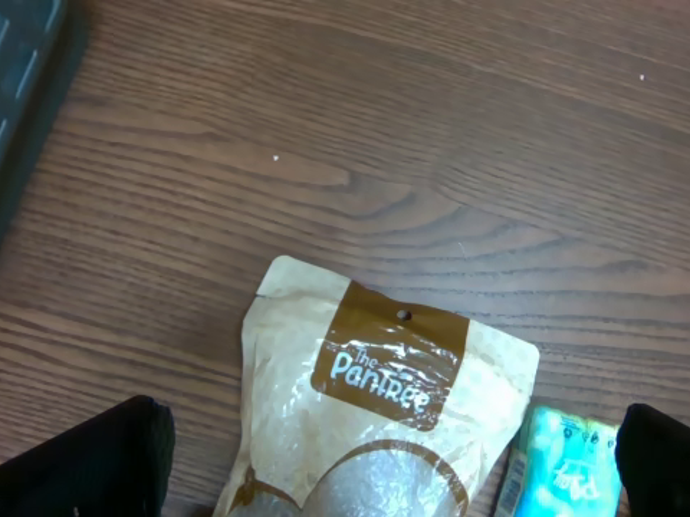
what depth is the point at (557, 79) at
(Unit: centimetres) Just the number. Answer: 28.4
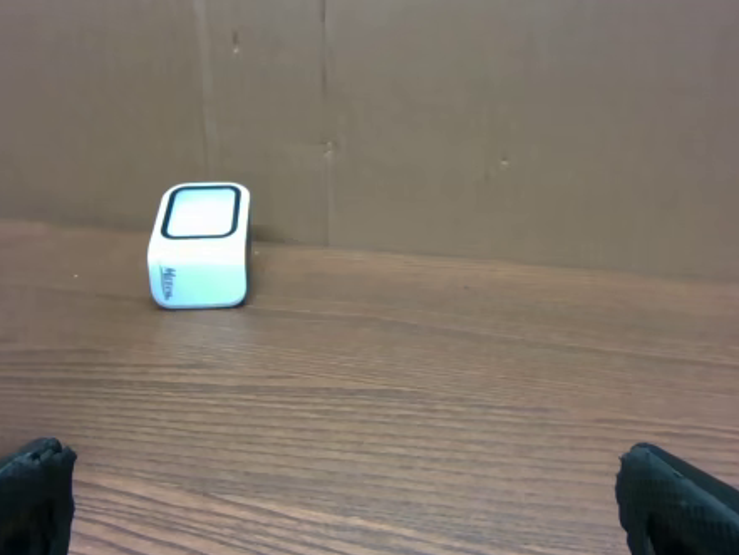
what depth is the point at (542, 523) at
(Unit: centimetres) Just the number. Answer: 30.5
